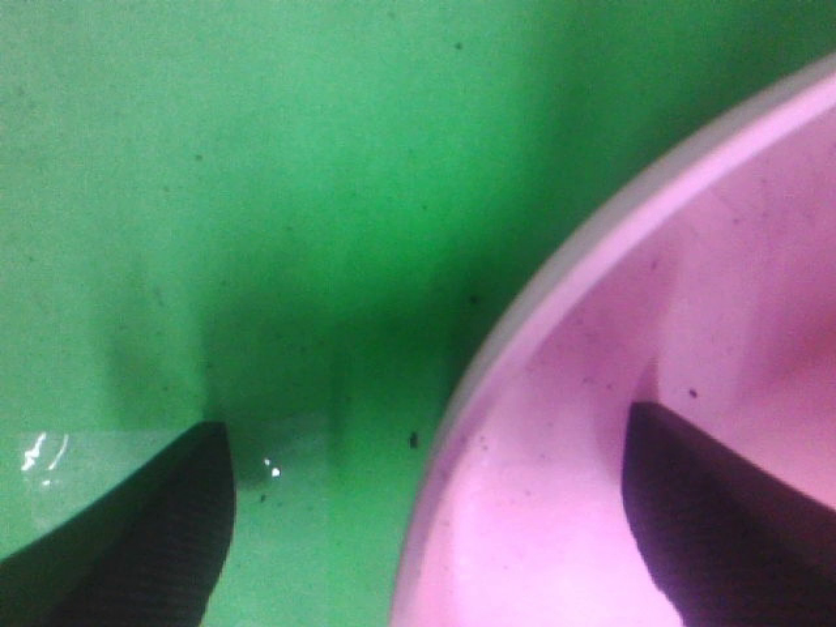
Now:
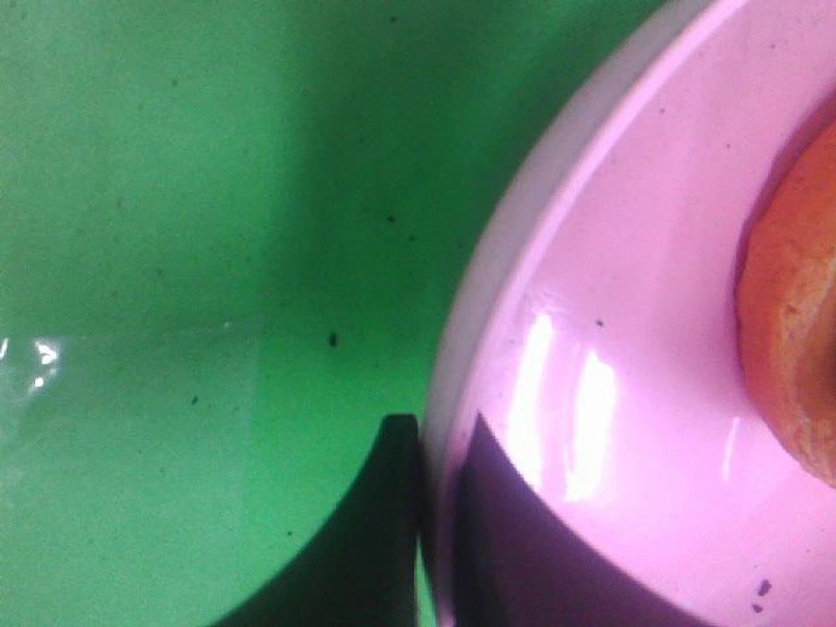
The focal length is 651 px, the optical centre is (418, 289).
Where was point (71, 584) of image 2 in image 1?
out of view
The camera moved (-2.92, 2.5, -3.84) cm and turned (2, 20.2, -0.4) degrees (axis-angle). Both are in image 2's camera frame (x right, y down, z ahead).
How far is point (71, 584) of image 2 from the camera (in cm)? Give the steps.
Match in image 1: out of view, so can't triangulate
Depth by eye ≈ 15.2 cm
